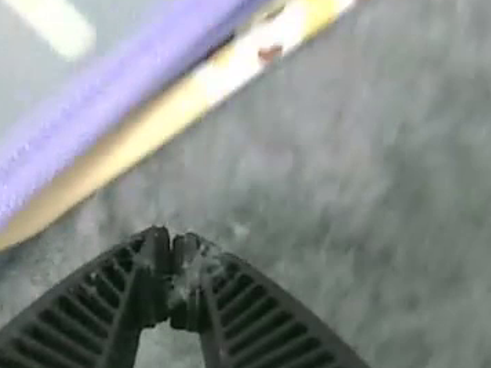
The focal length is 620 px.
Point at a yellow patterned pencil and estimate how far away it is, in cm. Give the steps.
Location: (221, 75)
Endpoints: (192, 71), (217, 105)
Size in pixels = sqrt((217 - 192)^2 + (105 - 71)^2) = 42 px
True size: about 1.1 cm
Depth = focal length * true size / size in pixels = 620 * 1.1 / 42 = 16.2 cm
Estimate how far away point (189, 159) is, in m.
0.163
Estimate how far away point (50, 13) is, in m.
0.163
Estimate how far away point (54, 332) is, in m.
0.097
